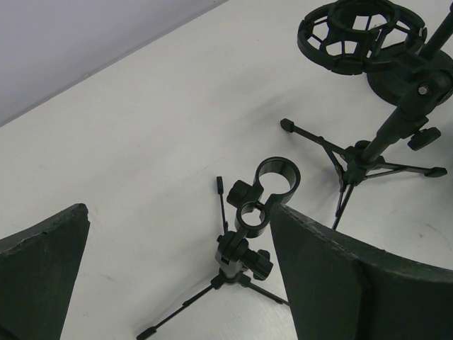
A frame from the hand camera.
- the tripod stand at pixel (236, 258) sideways correction: right by 3.4 centimetres
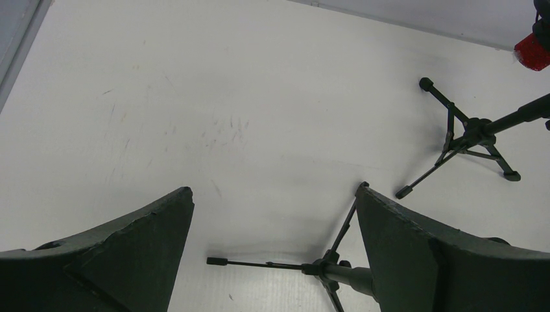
- the tripod stand at pixel (482, 129) sideways correction: right by 24.8 centimetres
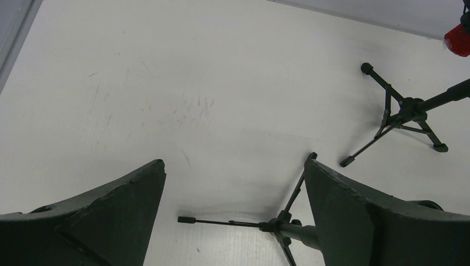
- the red microphone at pixel (457, 36) sideways correction: right by 27.1 centimetres
